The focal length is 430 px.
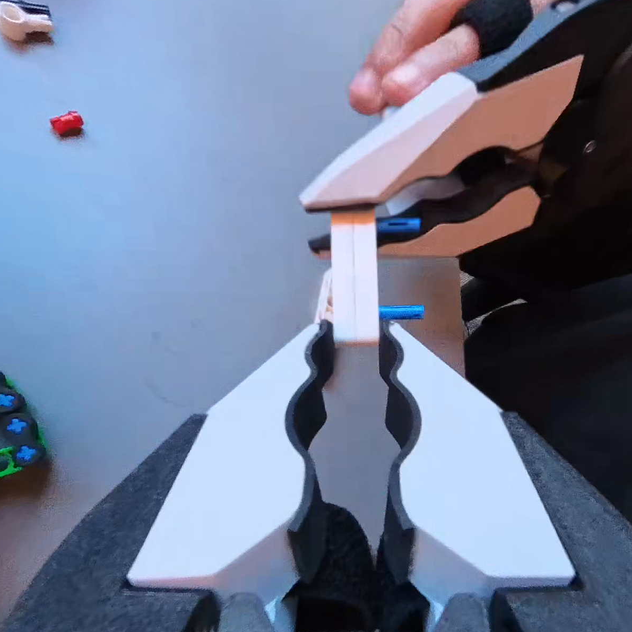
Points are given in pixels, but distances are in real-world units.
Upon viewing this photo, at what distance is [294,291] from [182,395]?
7.0 cm

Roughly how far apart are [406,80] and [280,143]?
8.8cm

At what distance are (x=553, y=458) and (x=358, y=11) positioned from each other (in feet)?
0.982

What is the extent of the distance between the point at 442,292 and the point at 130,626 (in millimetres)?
228

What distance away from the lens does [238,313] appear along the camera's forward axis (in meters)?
0.189

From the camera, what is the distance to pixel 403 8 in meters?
0.163

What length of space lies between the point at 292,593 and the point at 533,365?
10.23 inches

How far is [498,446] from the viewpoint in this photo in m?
0.081

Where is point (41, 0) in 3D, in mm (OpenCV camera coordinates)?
(-102, -117, 194)

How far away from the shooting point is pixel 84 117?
18.7 centimetres

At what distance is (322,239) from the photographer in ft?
0.547

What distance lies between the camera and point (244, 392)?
10.3cm

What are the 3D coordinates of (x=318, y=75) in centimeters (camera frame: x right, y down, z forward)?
(0.4, -12.8, 25.6)

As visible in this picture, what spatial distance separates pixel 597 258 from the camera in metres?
0.353

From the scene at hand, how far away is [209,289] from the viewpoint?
7.35 inches

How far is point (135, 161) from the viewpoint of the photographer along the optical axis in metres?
0.190

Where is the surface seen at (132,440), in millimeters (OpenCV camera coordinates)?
(-64, 46, 155)

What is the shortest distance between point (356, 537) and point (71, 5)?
0.802ft
